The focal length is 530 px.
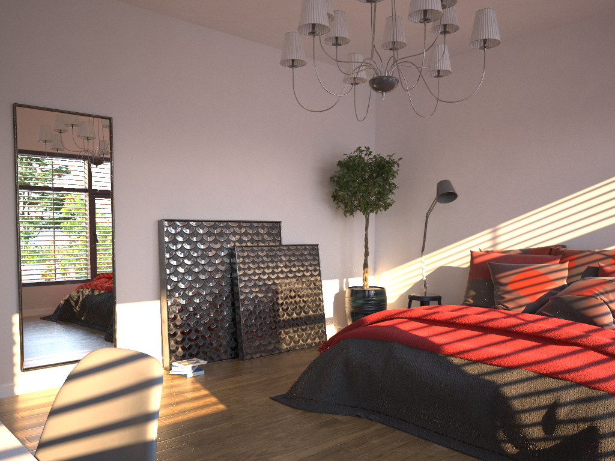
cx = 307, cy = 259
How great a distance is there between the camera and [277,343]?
495 centimetres

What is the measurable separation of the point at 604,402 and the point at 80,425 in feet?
7.10

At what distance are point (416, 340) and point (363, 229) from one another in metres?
3.06

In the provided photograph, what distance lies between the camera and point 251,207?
5.02 m

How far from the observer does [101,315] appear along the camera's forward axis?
13.4 ft

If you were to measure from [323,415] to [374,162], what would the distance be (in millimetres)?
2944

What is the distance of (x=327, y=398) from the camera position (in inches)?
132

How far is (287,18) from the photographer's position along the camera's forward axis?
4421 millimetres

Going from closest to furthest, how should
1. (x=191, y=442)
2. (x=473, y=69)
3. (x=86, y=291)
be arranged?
(x=191, y=442), (x=86, y=291), (x=473, y=69)

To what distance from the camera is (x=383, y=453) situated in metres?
2.73

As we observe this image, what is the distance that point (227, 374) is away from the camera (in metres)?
4.25

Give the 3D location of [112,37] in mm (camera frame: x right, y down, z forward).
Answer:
(-1494, -1704, 4076)

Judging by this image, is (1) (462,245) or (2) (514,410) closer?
(2) (514,410)

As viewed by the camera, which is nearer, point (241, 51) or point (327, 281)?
point (241, 51)

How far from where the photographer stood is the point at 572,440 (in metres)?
2.36

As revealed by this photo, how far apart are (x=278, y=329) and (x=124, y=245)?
1.60 m

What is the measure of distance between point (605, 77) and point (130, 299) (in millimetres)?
4271

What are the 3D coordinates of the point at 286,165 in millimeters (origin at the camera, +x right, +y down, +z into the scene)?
(-212, -933, 5289)

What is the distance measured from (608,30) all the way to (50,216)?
4604 millimetres

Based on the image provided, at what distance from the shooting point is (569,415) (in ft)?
7.83

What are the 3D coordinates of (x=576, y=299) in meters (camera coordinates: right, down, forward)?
(1.81, 0.27, 3.58)

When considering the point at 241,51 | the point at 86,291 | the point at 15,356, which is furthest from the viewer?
the point at 241,51

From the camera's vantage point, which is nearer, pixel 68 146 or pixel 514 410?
pixel 514 410
